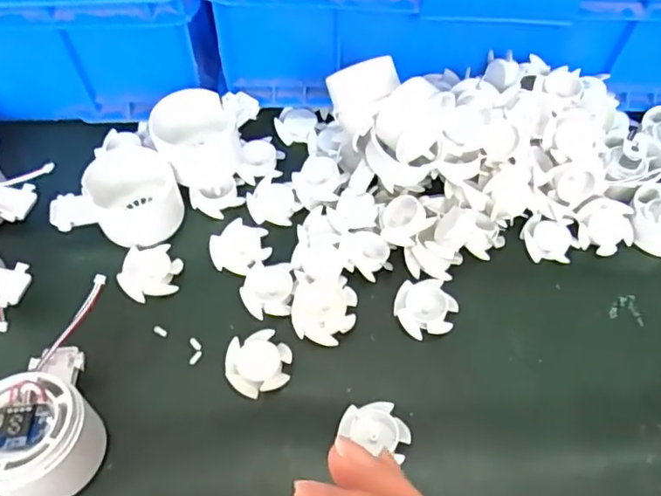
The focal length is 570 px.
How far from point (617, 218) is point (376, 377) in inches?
8.27

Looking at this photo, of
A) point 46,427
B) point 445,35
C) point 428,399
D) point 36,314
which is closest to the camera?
point 46,427

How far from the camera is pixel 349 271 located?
1.294 feet

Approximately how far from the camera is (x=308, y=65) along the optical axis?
17.63 inches

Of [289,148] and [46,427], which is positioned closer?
[46,427]

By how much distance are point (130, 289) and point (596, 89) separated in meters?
0.382

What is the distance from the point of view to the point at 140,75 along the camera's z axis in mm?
453

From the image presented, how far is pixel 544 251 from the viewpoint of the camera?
403 mm

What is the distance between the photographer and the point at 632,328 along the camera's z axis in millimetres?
379

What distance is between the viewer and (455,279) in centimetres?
40.3

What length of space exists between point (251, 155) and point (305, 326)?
0.154 meters

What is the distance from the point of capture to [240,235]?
1.368 ft

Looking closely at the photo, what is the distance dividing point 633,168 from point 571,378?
18.3cm

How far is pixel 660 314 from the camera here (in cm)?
38.4

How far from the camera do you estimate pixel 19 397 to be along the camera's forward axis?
31.3 centimetres

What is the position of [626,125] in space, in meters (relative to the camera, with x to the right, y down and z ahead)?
(0.246, -0.102, 0.461)

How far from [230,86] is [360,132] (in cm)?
13.0

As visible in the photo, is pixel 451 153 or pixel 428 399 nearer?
pixel 428 399

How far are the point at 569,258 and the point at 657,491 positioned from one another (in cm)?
16.1

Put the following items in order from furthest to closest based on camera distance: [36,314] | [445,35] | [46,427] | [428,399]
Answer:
[445,35]
[36,314]
[428,399]
[46,427]

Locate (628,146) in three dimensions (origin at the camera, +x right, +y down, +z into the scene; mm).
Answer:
(231, -79, 431)

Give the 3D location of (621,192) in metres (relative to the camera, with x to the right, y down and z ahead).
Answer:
(0.225, -0.043, 0.431)

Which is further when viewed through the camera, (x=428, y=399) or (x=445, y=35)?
(x=445, y=35)
